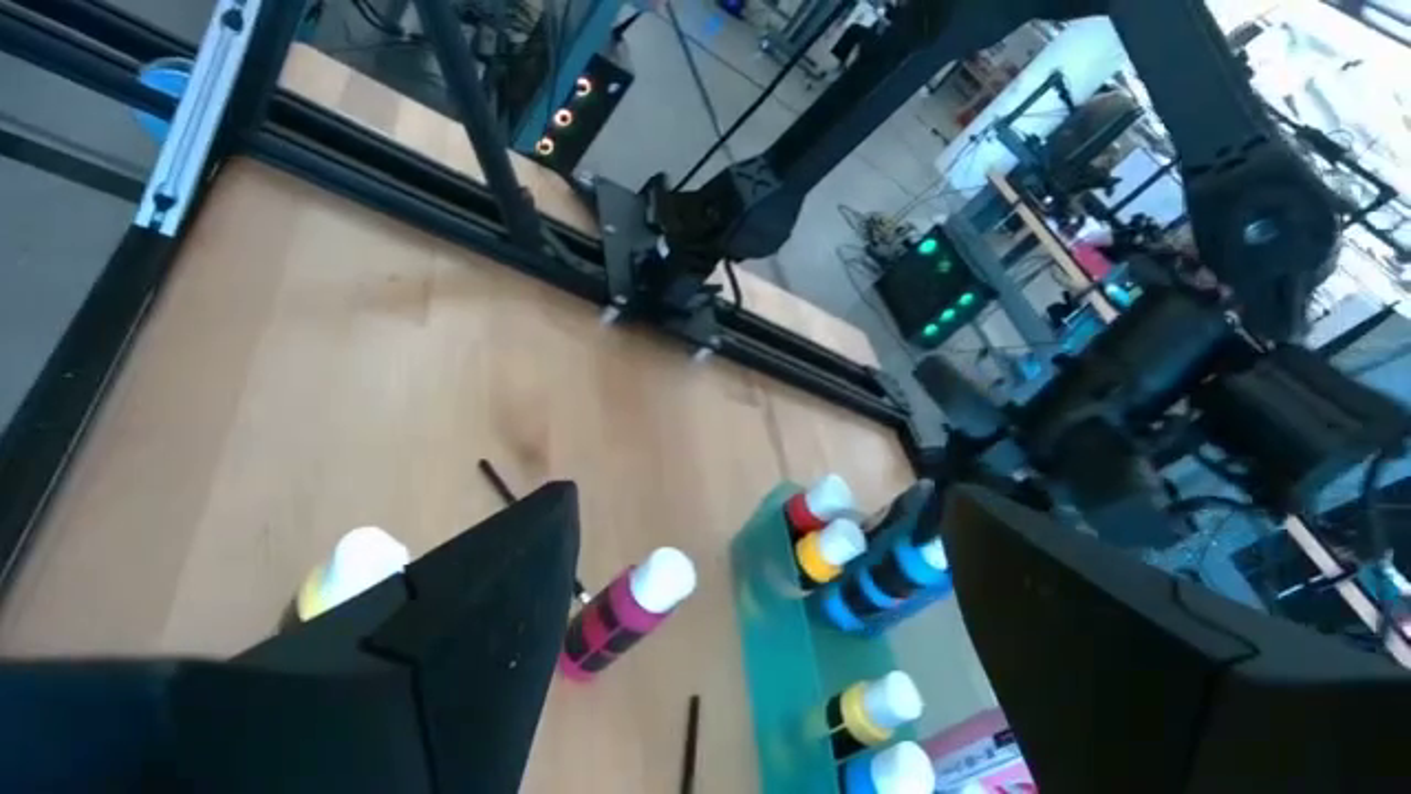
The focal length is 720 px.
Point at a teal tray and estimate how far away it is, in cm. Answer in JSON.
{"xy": [805, 660], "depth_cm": 43.4}
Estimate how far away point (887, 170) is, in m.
5.30
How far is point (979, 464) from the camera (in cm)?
40.7
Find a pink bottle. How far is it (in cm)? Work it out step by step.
Pixel: (653, 585)
Endpoints: (602, 590), (643, 636)
Size in pixels = √((643 - 602)² + (636 - 590)²) = 62 px
Real size ≈ 3.1 cm
Depth = focal length × real size / size in pixels = 720 × 3.1 / 62 = 36.0 cm
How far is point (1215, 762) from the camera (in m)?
0.06
